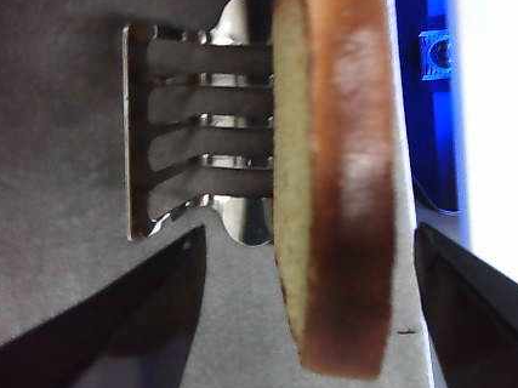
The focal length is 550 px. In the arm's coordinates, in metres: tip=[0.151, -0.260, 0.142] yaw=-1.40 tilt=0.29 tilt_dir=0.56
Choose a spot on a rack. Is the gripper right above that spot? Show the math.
Rack: at (175, 131)
Where the gripper would land: (315, 263)
Gap right in the image: about -0.068 m
Gap up in the image: about 0.021 m
Image right, in the arm's axes = (cos(yaw), sin(yaw)) = (cos(-1.40), sin(-1.40)) = (0.170, -0.985)
Image up, in the arm's axes = (-sin(yaw), cos(yaw)) = (0.985, 0.170)
Move = gap right * image right + gap up * image up = -0.068 * (0.170, -0.985) + 0.021 * (0.985, 0.170) = (0.009, 0.071) m
New position = tip + move = (0.151, -0.260) + (0.009, 0.071) = (0.160, -0.189) m
Length of the move = sqrt(0.009^2 + 0.071^2) = 0.072 m
Lined up (within 0.02 m)? 0.072 >= 0.02, so no
